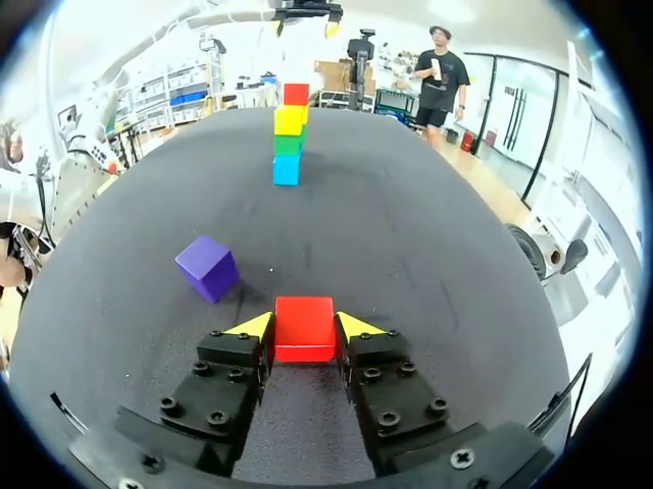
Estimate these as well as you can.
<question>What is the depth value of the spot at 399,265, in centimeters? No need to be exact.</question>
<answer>17 cm or so.</answer>
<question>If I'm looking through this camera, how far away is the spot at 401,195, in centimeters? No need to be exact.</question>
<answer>I'd say 26 cm.</answer>
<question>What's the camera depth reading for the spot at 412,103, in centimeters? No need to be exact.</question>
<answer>That's 335 cm.</answer>
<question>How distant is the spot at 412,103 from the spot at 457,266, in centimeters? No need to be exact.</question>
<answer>Straight line: 456 cm.</answer>
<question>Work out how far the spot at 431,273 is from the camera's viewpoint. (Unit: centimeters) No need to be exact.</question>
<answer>17 cm, roughly.</answer>
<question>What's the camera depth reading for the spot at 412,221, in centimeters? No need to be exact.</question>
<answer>About 22 cm from the camera.</answer>
